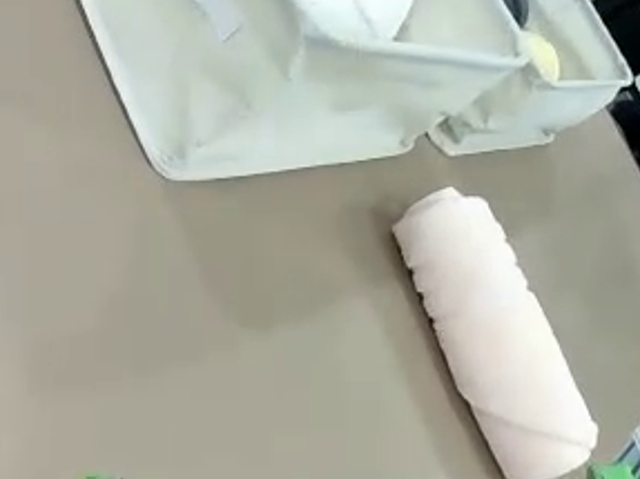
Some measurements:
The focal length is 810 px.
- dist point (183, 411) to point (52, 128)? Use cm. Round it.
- About 16 cm, straight-line.
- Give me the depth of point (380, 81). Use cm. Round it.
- I'd estimate 47 cm.
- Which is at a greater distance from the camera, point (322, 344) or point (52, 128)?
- The more distant is point (322, 344).
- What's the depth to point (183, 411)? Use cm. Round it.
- 39 cm from the camera.
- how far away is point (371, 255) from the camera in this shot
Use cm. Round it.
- Around 56 cm.
